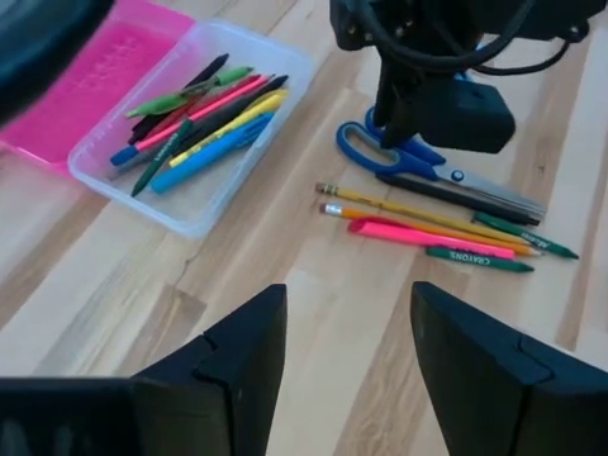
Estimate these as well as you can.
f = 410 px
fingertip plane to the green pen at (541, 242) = 8.8 in
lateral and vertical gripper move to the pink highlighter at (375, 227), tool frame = 1.6 in to the right; 2.3 in down
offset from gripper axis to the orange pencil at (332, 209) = 0.2 in to the right; 1.9 in down
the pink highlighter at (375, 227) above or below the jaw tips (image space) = Above
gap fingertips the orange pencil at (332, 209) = 9.9 in
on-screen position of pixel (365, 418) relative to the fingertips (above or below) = Below
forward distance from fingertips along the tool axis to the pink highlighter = 9.0 in
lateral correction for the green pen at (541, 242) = Right
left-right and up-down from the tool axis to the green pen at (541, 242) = 7.1 in to the right; 2.8 in down
